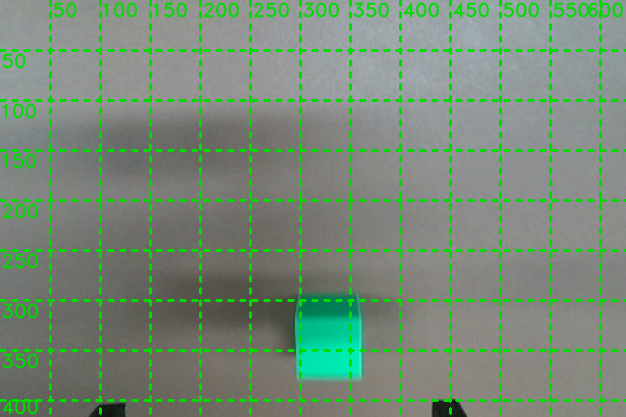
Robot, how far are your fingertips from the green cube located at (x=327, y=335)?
Approximately 10.1 centimeters.

